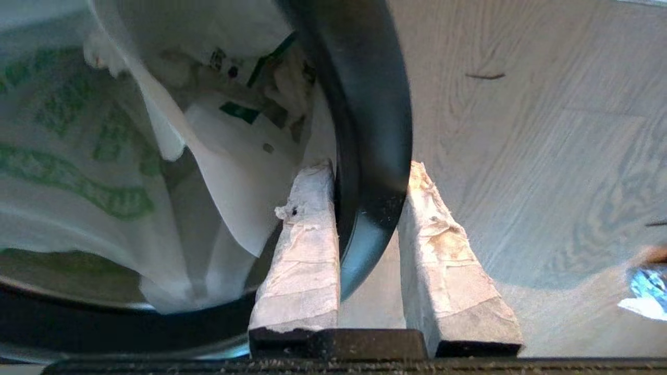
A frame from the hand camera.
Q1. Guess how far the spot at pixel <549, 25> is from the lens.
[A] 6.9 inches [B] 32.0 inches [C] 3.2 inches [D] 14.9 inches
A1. D

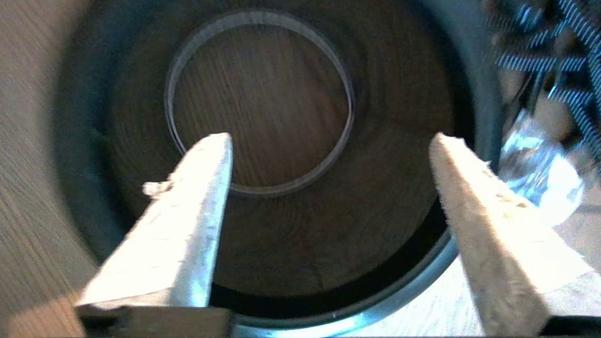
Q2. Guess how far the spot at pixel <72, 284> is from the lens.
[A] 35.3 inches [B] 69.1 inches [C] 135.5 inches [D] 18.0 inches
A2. D

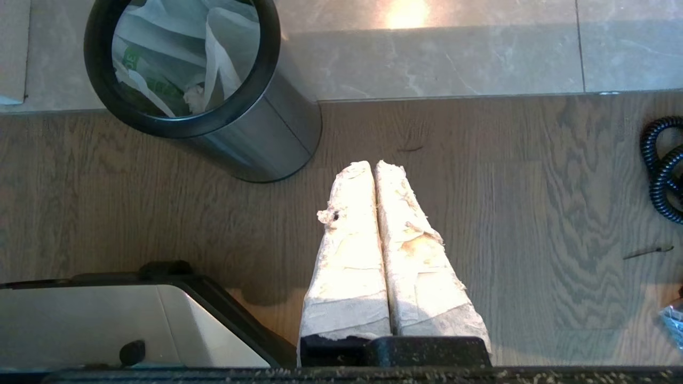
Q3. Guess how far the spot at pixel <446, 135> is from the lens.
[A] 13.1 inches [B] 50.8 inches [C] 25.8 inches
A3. C

